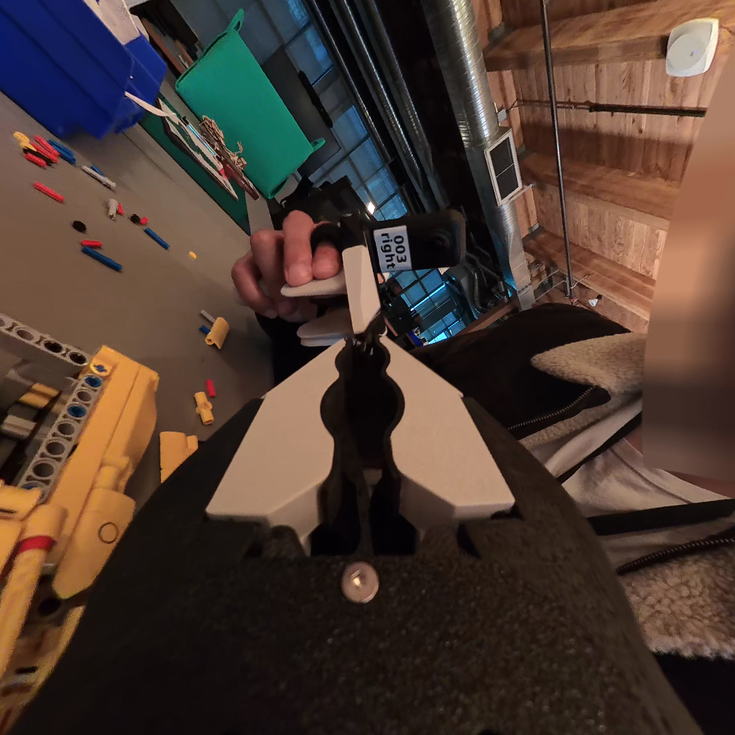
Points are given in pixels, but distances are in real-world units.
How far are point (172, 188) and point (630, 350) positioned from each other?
0.607 meters

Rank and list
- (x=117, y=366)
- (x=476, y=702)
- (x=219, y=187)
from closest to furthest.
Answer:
(x=476, y=702), (x=117, y=366), (x=219, y=187)

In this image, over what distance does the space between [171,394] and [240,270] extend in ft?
0.341

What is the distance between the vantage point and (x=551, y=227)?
176.17 inches

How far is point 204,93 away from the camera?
97.9 cm

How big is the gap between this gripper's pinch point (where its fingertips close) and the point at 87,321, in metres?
0.176

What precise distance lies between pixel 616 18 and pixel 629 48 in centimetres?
43.7

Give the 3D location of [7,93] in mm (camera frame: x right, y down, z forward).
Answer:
(-296, -225, 254)

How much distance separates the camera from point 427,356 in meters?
0.471

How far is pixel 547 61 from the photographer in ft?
7.664

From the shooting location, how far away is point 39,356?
4.52 inches

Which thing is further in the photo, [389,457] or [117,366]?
[117,366]

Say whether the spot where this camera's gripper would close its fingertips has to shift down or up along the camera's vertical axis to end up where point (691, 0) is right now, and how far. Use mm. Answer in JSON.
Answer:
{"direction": "up", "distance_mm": 2192}

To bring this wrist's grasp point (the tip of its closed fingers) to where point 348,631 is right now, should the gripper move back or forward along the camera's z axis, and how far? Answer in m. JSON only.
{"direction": "back", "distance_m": 0.108}

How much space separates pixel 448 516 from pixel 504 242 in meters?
4.922

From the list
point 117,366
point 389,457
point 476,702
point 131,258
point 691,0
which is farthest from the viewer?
point 691,0

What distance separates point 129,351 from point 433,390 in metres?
0.206

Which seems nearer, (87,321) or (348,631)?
(348,631)

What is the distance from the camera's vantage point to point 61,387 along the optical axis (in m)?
0.126

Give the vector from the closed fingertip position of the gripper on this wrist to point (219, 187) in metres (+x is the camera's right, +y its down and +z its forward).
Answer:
(-0.328, -0.384, 0.530)

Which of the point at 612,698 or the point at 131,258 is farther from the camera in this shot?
the point at 131,258

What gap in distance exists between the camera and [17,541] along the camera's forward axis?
0.211 ft

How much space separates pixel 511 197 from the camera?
3.688m

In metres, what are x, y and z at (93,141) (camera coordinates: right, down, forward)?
(-0.296, -0.244, 0.333)

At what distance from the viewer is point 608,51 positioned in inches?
84.32

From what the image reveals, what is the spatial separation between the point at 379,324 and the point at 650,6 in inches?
140.98

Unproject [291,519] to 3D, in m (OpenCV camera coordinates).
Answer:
(-0.016, 0.032, 0.065)
